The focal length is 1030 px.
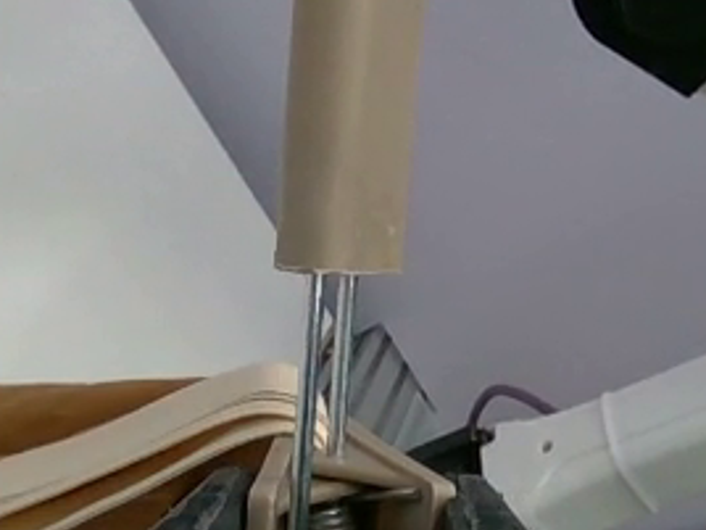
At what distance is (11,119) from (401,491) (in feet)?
1.614

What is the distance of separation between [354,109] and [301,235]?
1.5cm

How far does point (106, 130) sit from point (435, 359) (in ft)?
1.116

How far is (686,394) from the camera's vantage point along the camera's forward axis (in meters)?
0.476

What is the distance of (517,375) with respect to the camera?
843 millimetres

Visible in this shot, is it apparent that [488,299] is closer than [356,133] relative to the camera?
No

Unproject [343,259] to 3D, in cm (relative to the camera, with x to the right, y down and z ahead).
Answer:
(-0.1, 0.0, 11.6)

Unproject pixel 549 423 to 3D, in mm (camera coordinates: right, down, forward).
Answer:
(100, 81, 517)

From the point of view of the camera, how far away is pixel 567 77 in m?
0.748

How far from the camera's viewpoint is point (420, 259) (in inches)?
32.54

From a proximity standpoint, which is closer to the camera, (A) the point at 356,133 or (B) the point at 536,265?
(A) the point at 356,133

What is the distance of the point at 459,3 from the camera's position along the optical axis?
2.455ft

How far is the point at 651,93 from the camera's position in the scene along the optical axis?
2.424ft

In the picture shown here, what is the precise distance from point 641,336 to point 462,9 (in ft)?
0.936

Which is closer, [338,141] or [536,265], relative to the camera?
[338,141]

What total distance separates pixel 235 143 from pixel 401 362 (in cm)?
22.2

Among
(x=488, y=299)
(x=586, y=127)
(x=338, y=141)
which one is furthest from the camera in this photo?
(x=488, y=299)

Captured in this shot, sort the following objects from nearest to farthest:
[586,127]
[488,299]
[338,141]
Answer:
[338,141]
[586,127]
[488,299]

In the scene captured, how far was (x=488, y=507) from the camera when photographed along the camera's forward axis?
123 millimetres

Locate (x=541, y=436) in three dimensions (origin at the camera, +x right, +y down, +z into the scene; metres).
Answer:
(0.096, 0.087, 0.515)

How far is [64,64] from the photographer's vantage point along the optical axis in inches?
25.36

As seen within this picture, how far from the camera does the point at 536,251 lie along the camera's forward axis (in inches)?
31.55

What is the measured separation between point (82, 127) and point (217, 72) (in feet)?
0.647
